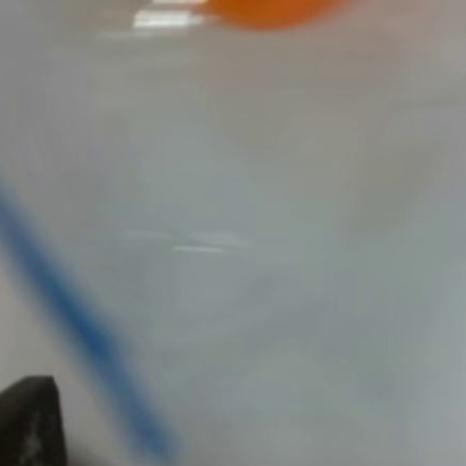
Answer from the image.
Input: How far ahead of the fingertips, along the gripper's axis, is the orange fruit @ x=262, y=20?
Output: Around 7.1 in to go.
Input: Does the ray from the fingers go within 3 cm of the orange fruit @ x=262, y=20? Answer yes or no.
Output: no
